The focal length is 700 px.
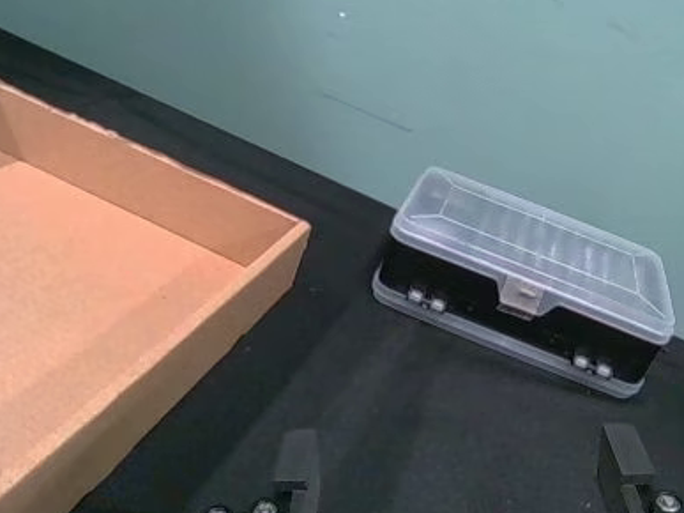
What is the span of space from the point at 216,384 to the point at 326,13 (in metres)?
0.52

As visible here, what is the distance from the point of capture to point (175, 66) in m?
0.83

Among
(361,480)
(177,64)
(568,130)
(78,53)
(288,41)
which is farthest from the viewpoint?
(78,53)

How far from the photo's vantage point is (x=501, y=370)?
1.184ft

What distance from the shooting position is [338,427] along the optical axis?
0.988 feet

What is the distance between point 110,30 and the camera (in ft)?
2.79

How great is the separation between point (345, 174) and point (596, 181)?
0.28 meters

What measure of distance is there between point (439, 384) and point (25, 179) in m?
0.24

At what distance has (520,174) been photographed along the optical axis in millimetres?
707

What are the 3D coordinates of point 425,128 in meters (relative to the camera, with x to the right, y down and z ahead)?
(0.089, -0.137, 0.731)

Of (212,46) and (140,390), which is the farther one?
(212,46)

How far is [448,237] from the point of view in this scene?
36.2 centimetres

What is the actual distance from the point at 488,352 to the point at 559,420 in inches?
2.01

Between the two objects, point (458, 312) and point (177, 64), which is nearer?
point (458, 312)

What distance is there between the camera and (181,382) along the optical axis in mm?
279

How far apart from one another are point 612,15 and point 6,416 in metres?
0.57

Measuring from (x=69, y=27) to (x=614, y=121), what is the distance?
658 mm

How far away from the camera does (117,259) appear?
352 millimetres

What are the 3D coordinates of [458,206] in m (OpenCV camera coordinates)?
(0.067, -0.029, 0.393)

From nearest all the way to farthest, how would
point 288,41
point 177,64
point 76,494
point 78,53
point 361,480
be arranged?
point 76,494
point 361,480
point 288,41
point 177,64
point 78,53

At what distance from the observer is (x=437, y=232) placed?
1.191 ft

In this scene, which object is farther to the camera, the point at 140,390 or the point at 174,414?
the point at 174,414

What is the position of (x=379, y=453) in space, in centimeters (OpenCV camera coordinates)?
(1.6, 8.2, 29.5)
